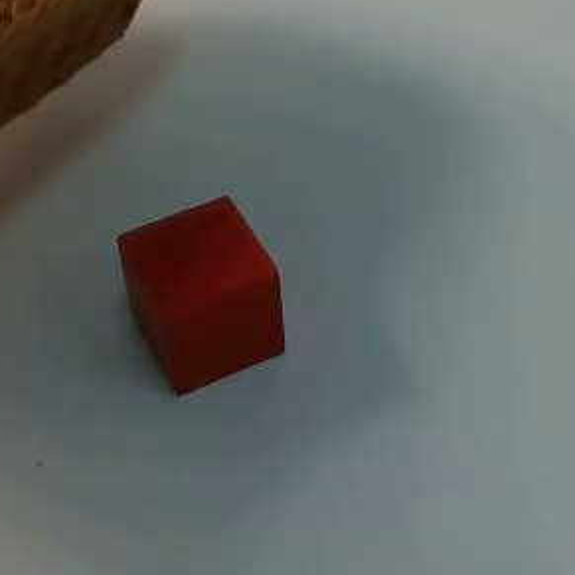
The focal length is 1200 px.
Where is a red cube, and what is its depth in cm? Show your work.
Pixel: (204, 287)
Opposite edges: (174, 216), (236, 370)
Size in the image = √((236 - 174)² + (370 - 216)²) = 166 px
Real size ≈ 6.7 cm
Distance = focal length · real size / size in the image = 1200 · 6.7 / 166 = 48.4 cm
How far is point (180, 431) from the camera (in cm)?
47.8
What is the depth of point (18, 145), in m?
0.591
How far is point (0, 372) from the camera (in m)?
0.497
